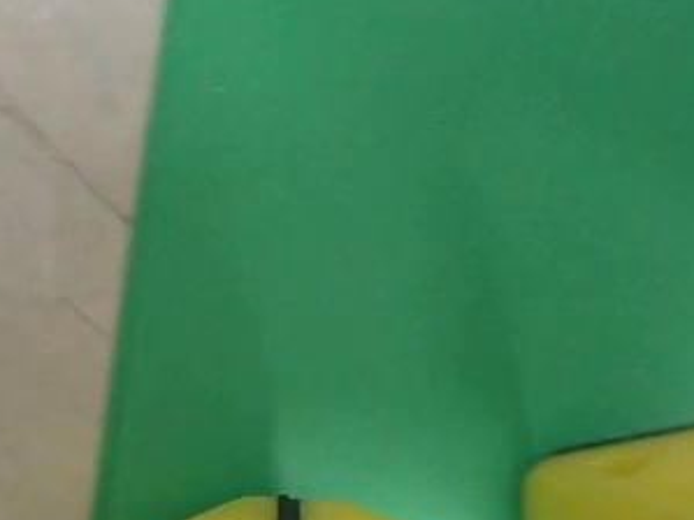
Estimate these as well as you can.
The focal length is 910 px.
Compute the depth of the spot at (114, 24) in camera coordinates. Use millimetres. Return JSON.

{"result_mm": 70}

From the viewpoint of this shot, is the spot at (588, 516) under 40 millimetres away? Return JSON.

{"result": false}

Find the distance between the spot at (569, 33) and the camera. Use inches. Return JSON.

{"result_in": 4.2}

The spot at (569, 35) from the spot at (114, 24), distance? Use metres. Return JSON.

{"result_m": 0.058}

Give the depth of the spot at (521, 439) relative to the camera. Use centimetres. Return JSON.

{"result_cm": 11.8}

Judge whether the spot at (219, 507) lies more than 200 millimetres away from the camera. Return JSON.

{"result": false}

